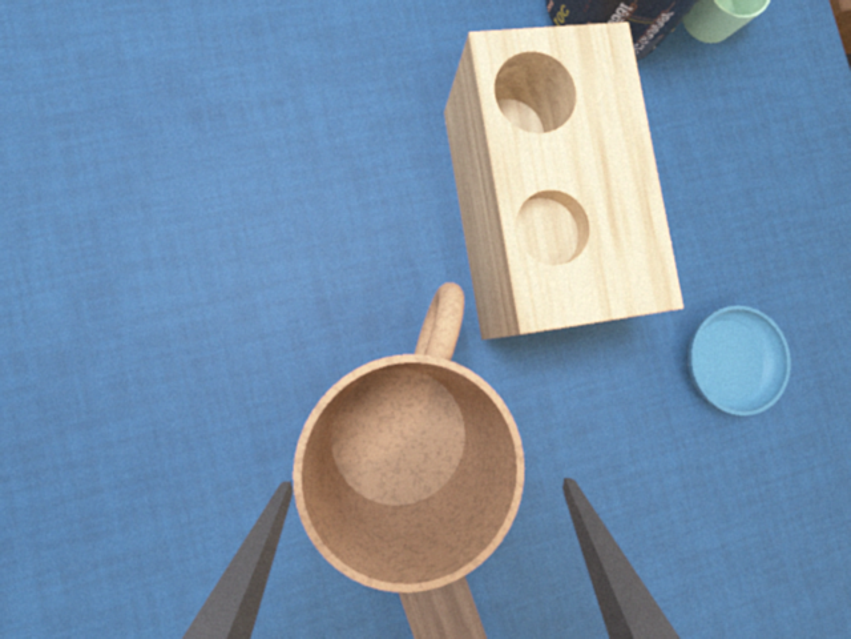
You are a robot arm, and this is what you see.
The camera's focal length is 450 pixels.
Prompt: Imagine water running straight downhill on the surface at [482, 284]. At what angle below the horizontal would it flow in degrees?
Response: 90 deg.

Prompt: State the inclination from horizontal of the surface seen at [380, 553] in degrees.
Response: 89 deg.

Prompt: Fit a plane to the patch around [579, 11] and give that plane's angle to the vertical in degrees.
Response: 0 deg.

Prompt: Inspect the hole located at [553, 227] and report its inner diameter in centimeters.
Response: 3.0 centimeters.

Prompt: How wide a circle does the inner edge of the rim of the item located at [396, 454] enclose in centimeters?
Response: 7.2 centimeters.

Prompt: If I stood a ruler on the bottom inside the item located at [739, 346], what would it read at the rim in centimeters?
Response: 0.9 centimeters.

